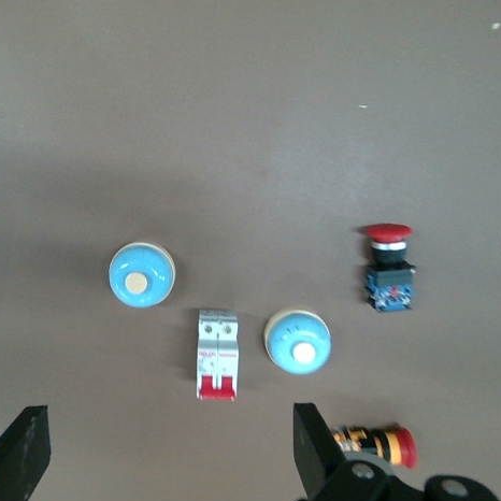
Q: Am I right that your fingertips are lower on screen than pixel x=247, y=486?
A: no
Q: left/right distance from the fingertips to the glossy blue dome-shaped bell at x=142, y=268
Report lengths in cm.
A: left: 3.7 centimeters
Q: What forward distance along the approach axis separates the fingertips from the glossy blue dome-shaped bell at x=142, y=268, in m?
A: ~0.216 meters
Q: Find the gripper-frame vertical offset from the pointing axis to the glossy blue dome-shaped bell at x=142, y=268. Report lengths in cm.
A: up: 2.7 centimeters
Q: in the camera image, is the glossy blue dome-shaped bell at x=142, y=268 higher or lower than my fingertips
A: higher
